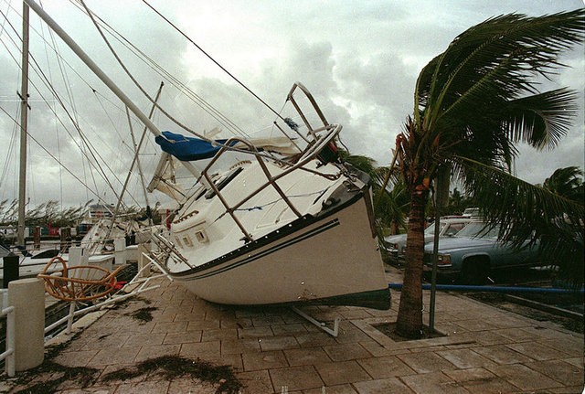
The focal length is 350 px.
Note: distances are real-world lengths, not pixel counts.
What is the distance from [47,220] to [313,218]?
5265 cm

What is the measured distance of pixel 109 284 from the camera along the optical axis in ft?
16.9

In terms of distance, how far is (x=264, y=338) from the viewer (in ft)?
15.7

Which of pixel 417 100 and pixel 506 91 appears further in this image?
pixel 417 100

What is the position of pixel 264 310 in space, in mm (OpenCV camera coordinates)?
(-495, 2014, 6156)

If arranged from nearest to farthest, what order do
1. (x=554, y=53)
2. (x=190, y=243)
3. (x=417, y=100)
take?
(x=554, y=53)
(x=417, y=100)
(x=190, y=243)

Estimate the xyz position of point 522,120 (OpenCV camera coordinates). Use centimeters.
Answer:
(283, -94, 426)

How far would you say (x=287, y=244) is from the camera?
154 inches

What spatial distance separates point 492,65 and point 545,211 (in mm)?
1879

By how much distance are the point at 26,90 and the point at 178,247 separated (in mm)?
7363

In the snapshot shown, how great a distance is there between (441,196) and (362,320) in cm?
235

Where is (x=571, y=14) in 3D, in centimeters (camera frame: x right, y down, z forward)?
(247, -161, 306)

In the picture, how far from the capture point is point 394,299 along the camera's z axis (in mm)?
7418

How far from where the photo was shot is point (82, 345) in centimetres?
463

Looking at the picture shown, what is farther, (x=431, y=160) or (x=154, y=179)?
(x=154, y=179)

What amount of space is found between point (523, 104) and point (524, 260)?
5625 mm

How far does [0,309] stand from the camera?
13.0 ft

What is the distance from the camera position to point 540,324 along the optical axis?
533 cm

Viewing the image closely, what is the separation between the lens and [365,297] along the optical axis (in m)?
4.16

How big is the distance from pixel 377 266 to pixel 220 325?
279 cm

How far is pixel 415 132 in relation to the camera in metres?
4.58

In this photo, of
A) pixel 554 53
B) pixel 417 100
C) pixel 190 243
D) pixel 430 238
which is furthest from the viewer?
pixel 430 238

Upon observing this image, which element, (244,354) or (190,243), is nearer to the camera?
(244,354)
